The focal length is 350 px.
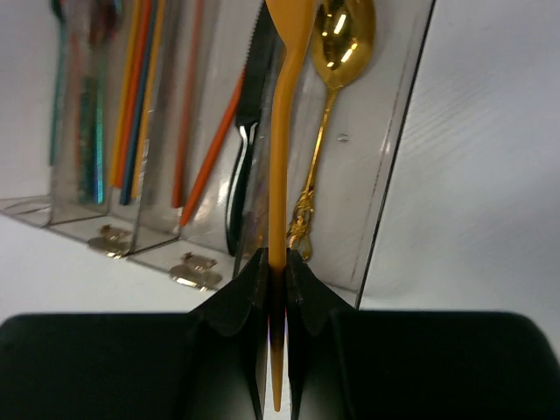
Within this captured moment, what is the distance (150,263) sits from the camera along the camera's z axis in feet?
0.768

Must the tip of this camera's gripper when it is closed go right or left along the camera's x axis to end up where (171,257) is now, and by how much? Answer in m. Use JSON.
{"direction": "left", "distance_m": 0.078}

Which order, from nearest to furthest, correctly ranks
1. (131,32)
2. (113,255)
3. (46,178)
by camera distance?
(113,255) → (131,32) → (46,178)

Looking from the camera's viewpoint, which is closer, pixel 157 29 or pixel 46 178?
pixel 157 29

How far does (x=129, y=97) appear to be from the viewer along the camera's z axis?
0.954ft

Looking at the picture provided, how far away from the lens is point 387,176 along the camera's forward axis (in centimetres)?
23.8

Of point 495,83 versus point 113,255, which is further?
point 113,255

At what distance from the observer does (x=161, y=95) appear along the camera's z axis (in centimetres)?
28.4

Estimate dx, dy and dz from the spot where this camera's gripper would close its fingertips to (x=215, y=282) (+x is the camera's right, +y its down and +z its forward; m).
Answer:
(-0.042, 0.030, 0.090)

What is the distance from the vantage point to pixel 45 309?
1.173 feet

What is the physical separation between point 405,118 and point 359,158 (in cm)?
4.0

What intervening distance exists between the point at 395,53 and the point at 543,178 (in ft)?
0.399

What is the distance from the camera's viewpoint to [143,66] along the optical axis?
0.933ft

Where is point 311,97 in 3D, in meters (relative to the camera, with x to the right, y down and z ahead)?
(0.025, -0.080, 0.248)

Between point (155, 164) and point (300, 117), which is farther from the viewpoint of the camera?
point (155, 164)

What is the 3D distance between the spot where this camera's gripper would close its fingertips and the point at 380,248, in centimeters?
12.1

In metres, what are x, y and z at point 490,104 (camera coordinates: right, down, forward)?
(0.134, -0.065, 0.215)

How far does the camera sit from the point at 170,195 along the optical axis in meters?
0.293

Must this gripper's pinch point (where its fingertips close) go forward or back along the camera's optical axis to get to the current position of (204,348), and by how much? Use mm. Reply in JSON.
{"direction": "back", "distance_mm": 106}

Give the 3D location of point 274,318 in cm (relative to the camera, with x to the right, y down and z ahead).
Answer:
(-0.1, 3.7, 11.7)

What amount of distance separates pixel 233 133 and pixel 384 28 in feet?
0.426

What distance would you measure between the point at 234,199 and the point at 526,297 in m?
0.211

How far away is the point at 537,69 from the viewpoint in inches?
8.08

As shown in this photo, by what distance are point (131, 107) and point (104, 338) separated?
0.973ft

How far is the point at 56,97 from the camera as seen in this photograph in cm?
32.0

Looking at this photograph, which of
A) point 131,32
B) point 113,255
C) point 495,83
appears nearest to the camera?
point 495,83

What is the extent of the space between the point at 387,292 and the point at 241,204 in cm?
12.7
